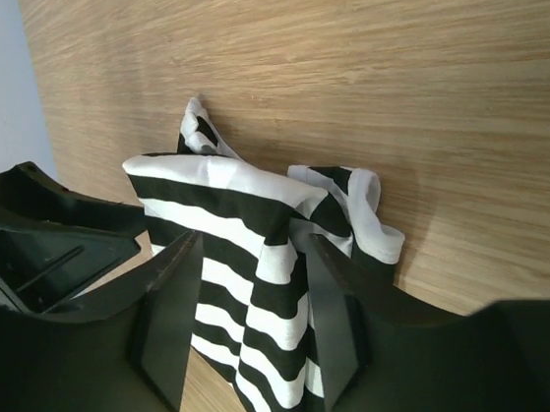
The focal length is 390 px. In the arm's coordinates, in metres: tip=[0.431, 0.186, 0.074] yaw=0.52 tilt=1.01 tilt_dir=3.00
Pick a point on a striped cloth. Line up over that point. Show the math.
Striped cloth: pixel (254, 215)
Where the gripper would land: (296, 224)
Gap right in the image ≈ -0.025 m
Gap up in the image ≈ -0.003 m
Image right, in the arm's axes = (cos(yaw), sin(yaw)) = (cos(0.52), sin(0.52)) = (0.868, 0.497)
Image up, in the arm's axes = (-sin(yaw), cos(yaw)) = (-0.497, 0.868)
Move = gap right × image right + gap up × image up = -0.025 × (0.868, 0.497) + (-0.003) × (-0.497, 0.868) = (-0.020, -0.015) m
Target = tip + move = (0.431, 0.186) + (-0.020, -0.015) = (0.411, 0.171) m
Length of the move = √((-0.020)² + (-0.015)²) = 0.025 m
Already lined up (within 0.02 m)? 0.025 ≥ 0.02, so no
